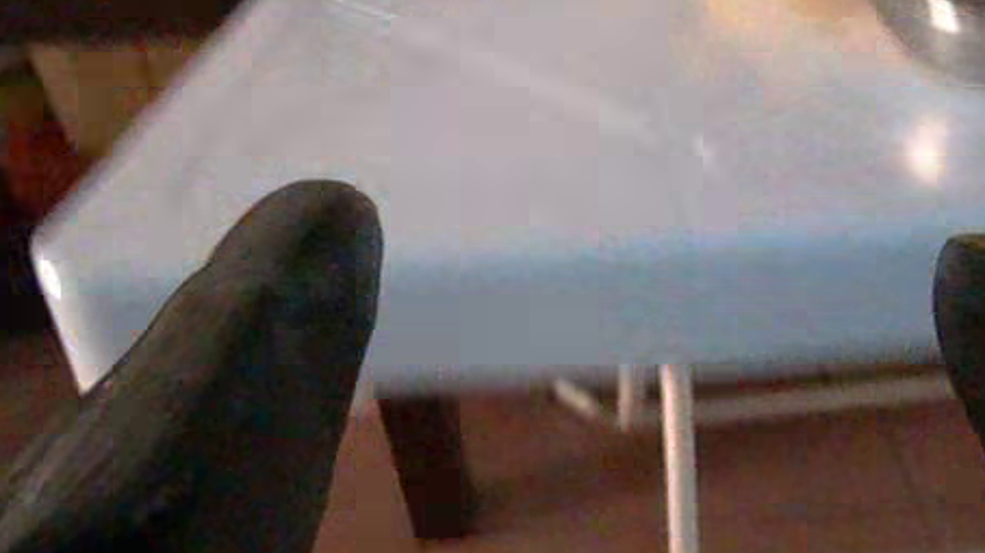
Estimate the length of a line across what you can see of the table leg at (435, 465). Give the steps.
True span ≈ 7.0 cm
Endpoints: (398, 473), (464, 460)
Span in pixels = sqrt((464 - 398)^2 + (473 - 460)^2) = 67 px
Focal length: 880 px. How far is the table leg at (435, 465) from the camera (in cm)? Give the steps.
Depth = focal length * true span / span in pixels = 880 * 7.0 / 67 = 91.9 cm
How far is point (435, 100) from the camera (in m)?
0.289
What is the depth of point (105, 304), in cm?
21.3
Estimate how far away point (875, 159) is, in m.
0.244
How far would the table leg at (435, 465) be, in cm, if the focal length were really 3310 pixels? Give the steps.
Depth = focal length * true span / span in pixels = 3310 * 7.0 / 67 = 345.8 cm
